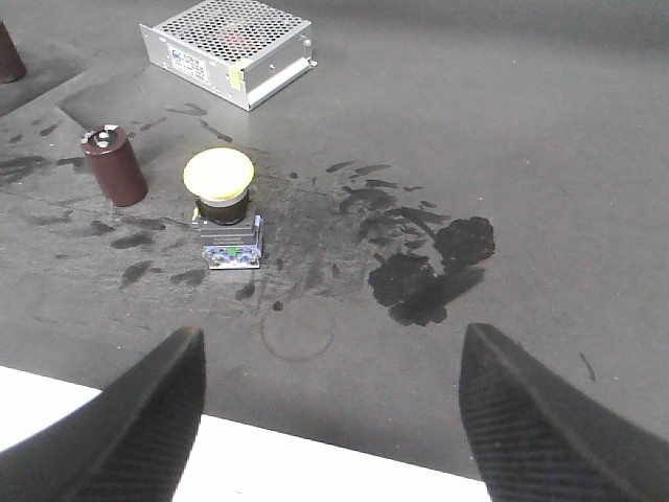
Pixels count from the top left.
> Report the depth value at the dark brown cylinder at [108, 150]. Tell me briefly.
Approximately 33.9 cm.
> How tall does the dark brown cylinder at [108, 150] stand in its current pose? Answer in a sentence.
Its top is 5.1 cm up.
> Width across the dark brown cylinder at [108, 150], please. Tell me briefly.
About 3.0 cm, judging by the image.
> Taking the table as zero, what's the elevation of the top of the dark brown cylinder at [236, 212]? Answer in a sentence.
It reaches 5.7 cm.
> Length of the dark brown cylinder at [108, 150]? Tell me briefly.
Maybe 5.6 cm.
